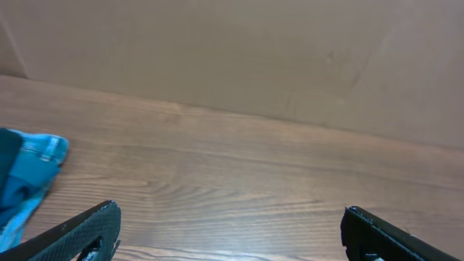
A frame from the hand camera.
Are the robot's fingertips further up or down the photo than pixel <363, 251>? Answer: up
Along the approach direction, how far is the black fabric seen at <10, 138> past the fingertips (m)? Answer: 0.239
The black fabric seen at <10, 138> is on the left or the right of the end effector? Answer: left
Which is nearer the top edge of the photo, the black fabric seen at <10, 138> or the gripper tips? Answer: the black fabric seen at <10, 138>
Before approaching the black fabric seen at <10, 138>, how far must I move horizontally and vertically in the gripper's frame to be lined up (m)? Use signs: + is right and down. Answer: -0.334, 0.092
